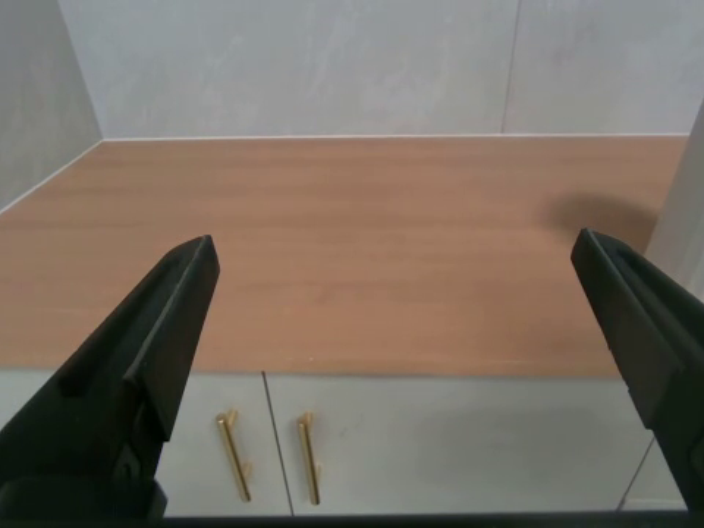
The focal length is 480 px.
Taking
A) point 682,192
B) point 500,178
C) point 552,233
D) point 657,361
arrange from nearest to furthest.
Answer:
point 657,361, point 682,192, point 552,233, point 500,178

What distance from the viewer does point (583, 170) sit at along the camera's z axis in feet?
2.510

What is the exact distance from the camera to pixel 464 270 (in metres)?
0.528

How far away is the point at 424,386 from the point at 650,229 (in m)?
0.376

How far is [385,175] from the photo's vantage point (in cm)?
76.7

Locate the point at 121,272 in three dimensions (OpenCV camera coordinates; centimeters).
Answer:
(-26.4, 0.9, 54.8)

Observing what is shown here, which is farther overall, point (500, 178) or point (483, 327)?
point (500, 178)

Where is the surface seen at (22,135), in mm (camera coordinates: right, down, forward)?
(-501, -195, 730)

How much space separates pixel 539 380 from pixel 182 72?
2.616 ft

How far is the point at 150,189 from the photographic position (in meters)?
0.741

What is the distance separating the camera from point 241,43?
2.769 feet

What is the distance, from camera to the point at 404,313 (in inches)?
18.51

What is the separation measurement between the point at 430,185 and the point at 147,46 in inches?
22.28

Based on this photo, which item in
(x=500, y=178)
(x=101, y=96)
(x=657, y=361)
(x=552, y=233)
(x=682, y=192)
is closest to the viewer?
(x=657, y=361)

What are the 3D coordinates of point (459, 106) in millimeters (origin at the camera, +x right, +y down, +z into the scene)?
(201, -294, 888)

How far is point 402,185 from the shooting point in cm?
73.1

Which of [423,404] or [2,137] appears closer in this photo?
[423,404]

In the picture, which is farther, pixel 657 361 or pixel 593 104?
pixel 593 104

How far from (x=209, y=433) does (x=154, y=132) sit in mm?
660

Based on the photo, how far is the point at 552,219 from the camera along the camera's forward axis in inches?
24.60

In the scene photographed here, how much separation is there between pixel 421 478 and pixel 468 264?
0.256 metres

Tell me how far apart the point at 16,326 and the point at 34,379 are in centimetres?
5.7

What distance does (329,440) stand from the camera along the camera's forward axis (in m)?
0.513
